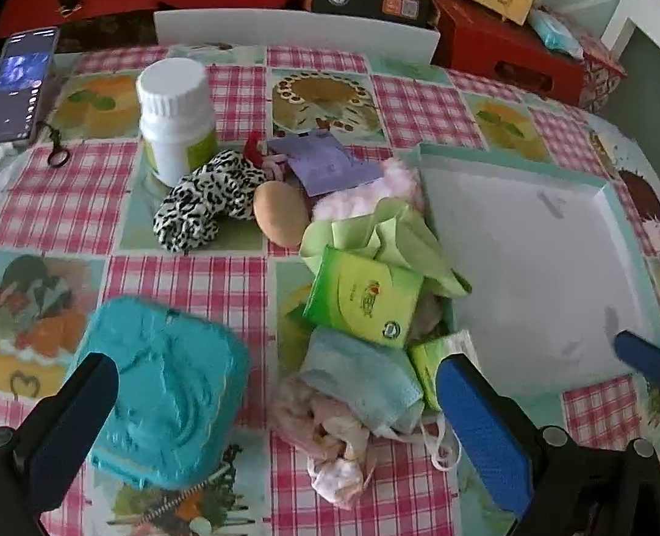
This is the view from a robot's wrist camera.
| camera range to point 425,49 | 471 mm |
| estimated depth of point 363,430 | 211 mm |
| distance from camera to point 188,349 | 155 mm |
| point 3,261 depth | 219 mm |
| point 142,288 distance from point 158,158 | 101 mm |
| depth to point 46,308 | 218 mm |
